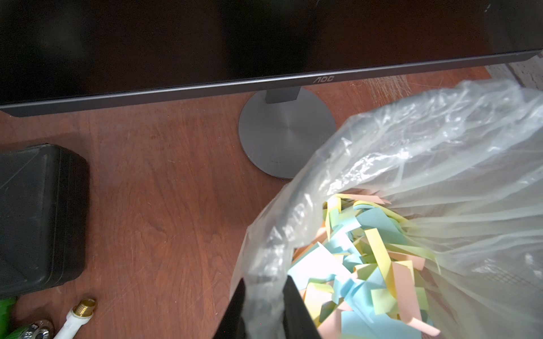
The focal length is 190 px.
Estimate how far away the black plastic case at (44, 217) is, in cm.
23.3
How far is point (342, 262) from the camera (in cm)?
17.5
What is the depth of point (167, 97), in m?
0.183
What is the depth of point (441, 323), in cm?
17.0
